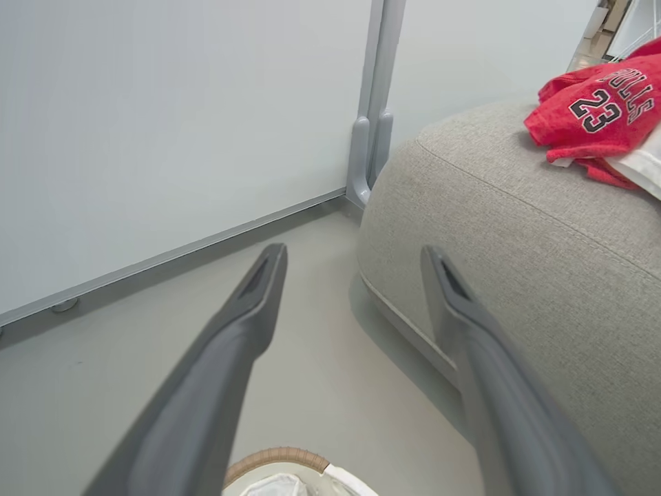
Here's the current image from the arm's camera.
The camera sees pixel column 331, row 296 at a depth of 0.620 meters.
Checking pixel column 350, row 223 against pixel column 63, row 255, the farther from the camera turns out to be pixel column 350, row 223.
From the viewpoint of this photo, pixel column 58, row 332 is 0.524 meters away.
